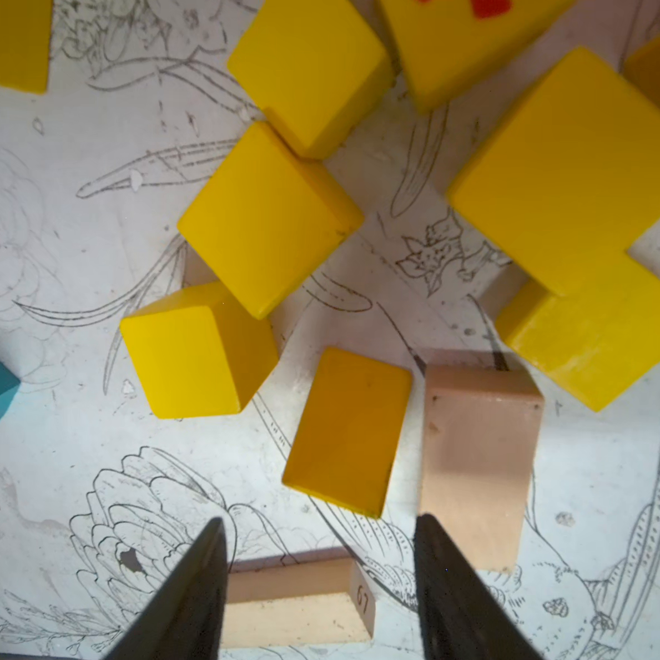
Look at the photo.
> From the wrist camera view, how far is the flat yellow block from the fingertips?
2.9 cm
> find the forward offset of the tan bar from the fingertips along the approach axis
2.3 cm
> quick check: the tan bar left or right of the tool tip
left
